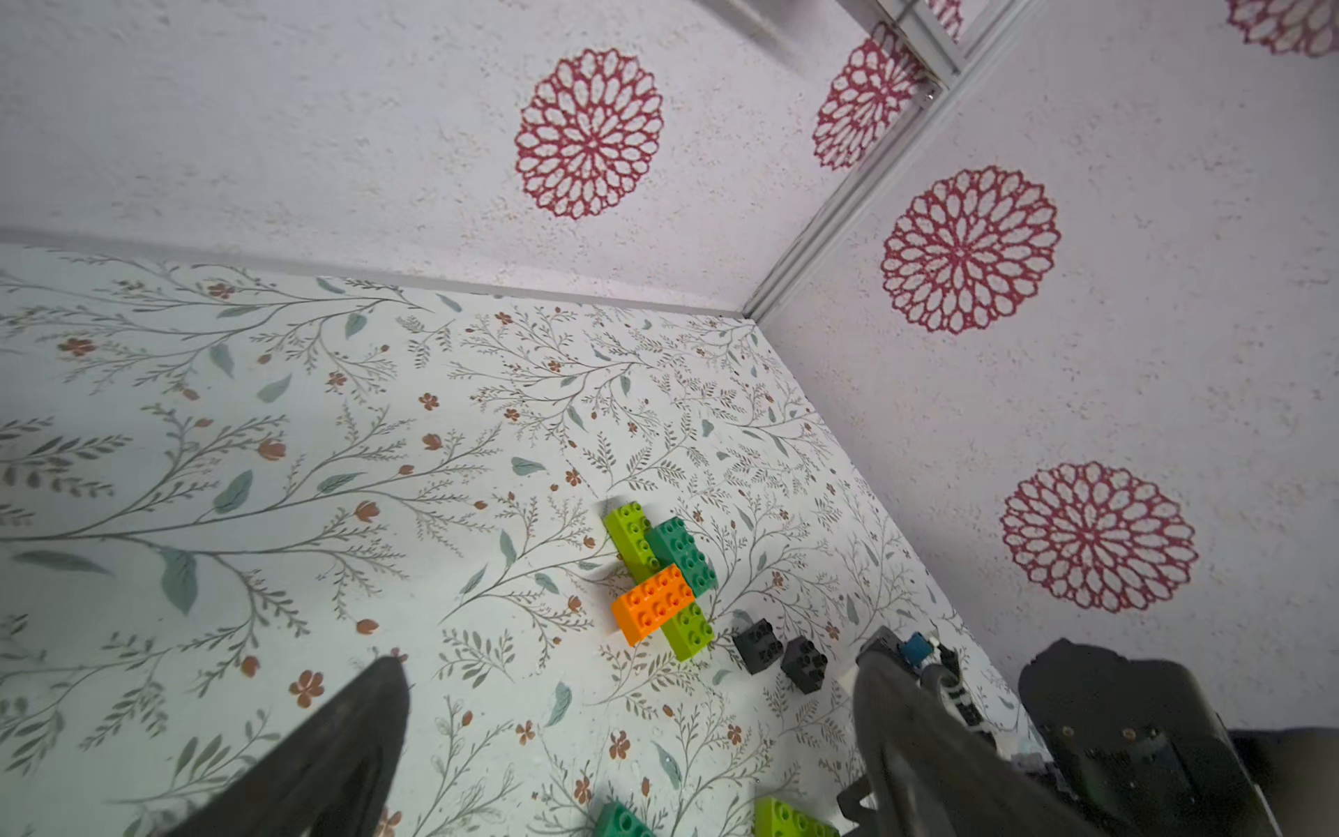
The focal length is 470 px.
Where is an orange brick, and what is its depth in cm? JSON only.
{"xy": [648, 605], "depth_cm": 35.6}
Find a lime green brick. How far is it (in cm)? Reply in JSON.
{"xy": [625, 521], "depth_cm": 41.5}
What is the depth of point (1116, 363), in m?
0.548
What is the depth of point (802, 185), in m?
0.713
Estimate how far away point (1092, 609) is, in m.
0.572
